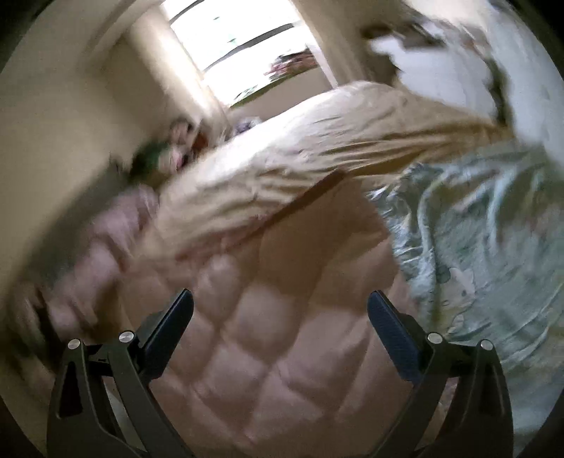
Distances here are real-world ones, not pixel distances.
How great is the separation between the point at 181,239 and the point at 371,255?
0.604 meters

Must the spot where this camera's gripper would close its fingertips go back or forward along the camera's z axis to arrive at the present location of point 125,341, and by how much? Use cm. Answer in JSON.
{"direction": "back", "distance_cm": 7.0}

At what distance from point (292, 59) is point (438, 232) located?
2.578 meters

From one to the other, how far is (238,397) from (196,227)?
55.8 cm

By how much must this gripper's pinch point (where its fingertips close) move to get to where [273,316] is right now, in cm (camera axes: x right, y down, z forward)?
(-1.0, 7.4, 13.7)

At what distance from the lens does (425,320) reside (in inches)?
6.80

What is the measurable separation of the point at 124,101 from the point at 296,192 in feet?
10.323

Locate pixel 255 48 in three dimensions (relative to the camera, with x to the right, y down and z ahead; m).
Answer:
(-0.347, -2.546, 2.197)

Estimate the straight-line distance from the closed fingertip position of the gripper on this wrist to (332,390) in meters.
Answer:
0.128

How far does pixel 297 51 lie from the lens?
1.844 metres

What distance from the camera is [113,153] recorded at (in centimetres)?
176.9

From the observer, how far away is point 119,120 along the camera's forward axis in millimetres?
1893

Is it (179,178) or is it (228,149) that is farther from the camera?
(179,178)

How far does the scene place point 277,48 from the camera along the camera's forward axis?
2.190 meters

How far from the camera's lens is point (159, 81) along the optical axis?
181.4 centimetres

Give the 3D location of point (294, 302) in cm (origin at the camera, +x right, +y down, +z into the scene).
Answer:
(1.9, 9.1, 26.7)

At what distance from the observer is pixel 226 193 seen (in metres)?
0.724

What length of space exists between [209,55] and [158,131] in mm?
1337

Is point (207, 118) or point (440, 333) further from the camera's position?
point (207, 118)

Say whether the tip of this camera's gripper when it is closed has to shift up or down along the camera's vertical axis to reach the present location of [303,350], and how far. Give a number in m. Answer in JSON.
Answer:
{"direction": "down", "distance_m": 0.093}

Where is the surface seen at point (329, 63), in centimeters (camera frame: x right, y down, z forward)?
(52.3, -179.7, 176.2)

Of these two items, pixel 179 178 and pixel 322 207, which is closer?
pixel 322 207

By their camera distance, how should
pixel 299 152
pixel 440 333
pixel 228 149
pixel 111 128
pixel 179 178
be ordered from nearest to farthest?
pixel 440 333 → pixel 299 152 → pixel 228 149 → pixel 179 178 → pixel 111 128

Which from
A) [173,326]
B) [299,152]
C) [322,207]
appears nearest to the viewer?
[173,326]

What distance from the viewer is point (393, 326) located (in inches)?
3.08

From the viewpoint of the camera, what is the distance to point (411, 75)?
1.194 metres

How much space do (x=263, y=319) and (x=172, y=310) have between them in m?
0.203
